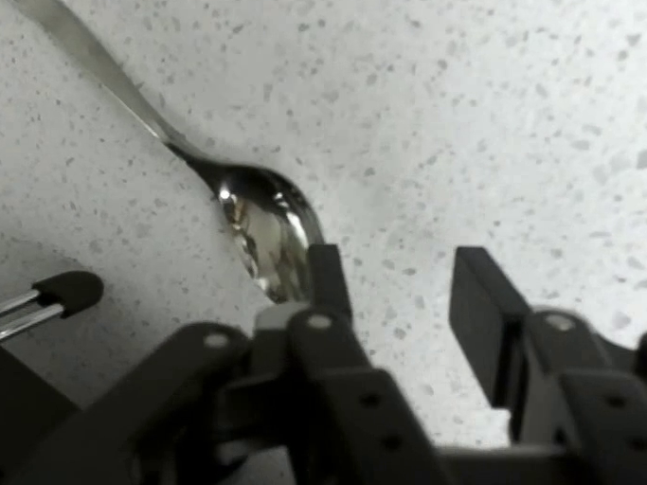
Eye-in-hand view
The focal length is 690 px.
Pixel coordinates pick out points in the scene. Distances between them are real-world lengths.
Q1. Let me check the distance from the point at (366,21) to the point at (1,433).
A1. 14.5 centimeters.

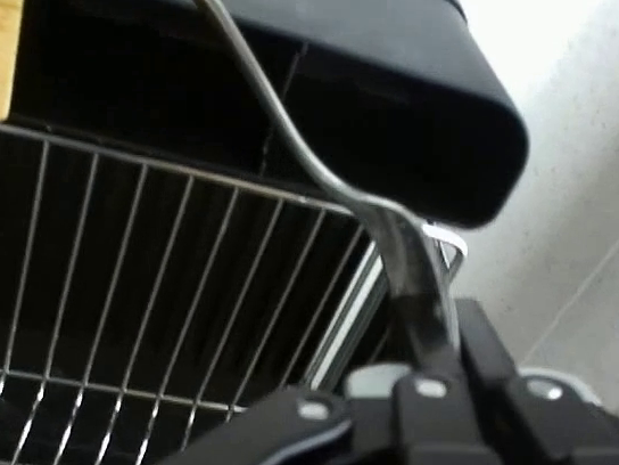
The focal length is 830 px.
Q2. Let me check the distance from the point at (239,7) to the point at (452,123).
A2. 9.6 centimeters.

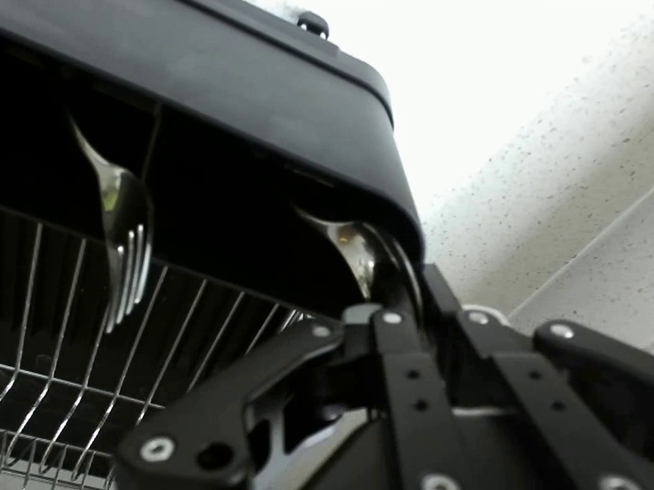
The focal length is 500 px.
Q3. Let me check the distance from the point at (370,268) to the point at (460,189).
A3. 24.4 centimeters.

